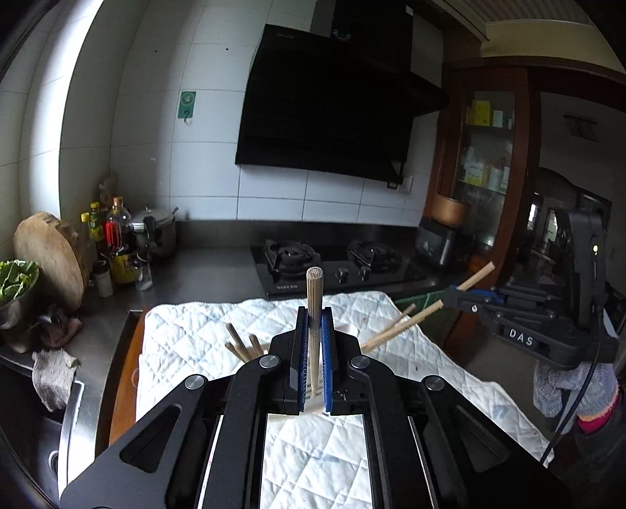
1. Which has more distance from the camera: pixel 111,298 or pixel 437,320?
pixel 437,320
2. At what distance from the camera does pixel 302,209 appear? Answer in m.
approximately 1.198 meters
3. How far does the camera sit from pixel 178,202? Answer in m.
approximately 0.954 meters
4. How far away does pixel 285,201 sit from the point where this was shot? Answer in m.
approximately 1.150 meters
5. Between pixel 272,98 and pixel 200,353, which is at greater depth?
pixel 272,98
